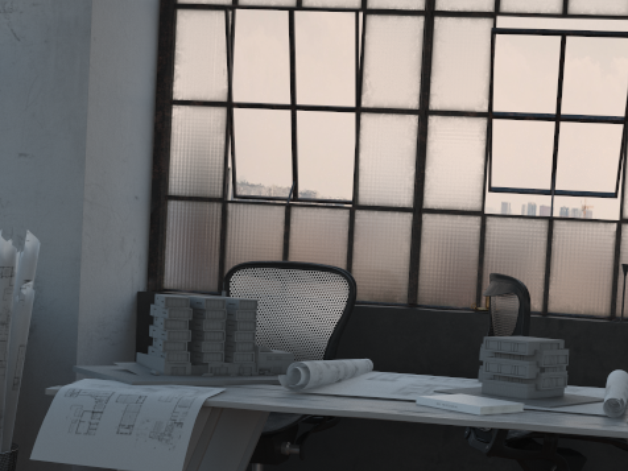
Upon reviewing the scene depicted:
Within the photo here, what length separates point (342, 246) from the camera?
5490mm

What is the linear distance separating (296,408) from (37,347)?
207 centimetres

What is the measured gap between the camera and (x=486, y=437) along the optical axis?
4321 mm

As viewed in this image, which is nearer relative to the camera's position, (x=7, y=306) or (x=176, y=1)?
(x=7, y=306)

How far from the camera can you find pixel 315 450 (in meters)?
5.32

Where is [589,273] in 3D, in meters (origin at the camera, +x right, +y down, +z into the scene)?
(1.25, 0.17, 5.27)

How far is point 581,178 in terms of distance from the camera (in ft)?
18.2

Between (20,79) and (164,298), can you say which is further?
(20,79)

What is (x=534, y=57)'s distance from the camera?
5124mm

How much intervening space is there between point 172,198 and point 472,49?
5.16 feet

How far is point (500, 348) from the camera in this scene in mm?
3570

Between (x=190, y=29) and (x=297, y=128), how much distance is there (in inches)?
27.1

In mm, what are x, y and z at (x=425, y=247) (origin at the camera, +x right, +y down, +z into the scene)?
(517, 56, 5413)

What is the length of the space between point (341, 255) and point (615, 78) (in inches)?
57.8

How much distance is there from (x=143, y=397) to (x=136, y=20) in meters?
2.63

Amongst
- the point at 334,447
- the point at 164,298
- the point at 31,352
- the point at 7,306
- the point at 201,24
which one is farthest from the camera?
the point at 201,24

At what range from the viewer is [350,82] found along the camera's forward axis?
17.9 feet

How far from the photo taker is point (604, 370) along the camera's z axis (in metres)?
5.08

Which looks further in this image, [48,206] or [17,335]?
[48,206]

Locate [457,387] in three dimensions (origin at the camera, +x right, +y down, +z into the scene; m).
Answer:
(0.47, 0.50, 3.81)

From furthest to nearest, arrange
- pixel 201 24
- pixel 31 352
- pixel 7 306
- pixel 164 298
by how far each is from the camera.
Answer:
pixel 201 24, pixel 31 352, pixel 7 306, pixel 164 298

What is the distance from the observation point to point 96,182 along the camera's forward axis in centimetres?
497

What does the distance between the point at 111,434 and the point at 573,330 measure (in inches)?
105
